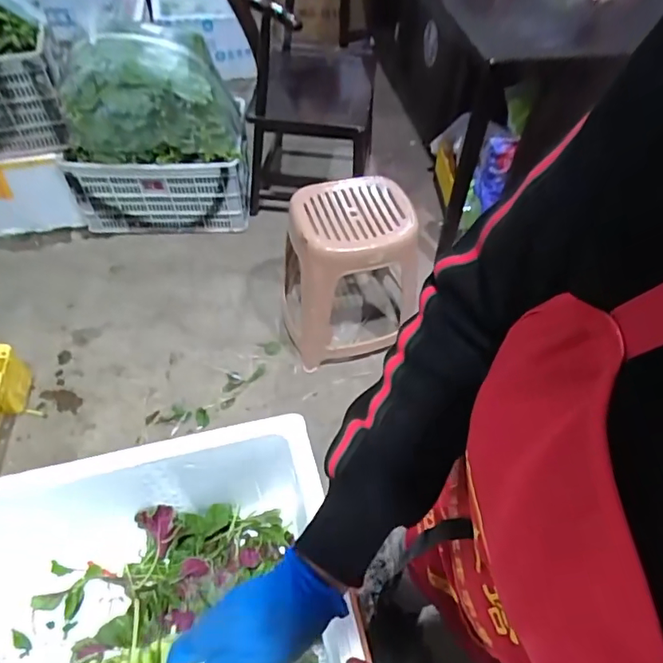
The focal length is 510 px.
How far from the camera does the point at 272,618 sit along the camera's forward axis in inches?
12.50

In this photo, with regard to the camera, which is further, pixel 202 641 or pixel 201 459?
pixel 201 459

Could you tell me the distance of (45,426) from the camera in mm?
1518

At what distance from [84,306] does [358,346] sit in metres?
0.915

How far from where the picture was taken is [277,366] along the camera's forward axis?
1677 mm

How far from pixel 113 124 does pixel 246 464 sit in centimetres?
126.9

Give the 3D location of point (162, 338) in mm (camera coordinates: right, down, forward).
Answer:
(-549, 24, 1690)

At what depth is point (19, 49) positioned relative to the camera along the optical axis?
5.000 ft

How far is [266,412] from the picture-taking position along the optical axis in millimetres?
1552

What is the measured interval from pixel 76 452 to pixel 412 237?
1146 millimetres

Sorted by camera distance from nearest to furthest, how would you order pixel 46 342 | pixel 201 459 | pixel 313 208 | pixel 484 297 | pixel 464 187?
pixel 484 297 < pixel 201 459 < pixel 313 208 < pixel 46 342 < pixel 464 187

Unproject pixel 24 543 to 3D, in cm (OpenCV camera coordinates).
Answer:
(-52.1, 36.1, 88.3)

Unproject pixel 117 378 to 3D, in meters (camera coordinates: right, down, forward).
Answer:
(-0.658, 0.146, 1.604)

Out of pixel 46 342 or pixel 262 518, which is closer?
pixel 262 518

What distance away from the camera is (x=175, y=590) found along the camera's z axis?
2.866 ft

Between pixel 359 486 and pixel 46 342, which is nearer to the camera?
pixel 359 486

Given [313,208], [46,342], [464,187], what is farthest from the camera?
[464,187]

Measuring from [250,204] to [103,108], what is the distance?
0.617 meters

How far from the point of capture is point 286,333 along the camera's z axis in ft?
5.678

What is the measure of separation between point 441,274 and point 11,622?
37.99 inches

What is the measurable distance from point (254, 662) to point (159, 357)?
1440mm

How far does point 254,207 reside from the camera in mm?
2119

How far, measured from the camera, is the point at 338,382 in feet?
5.353
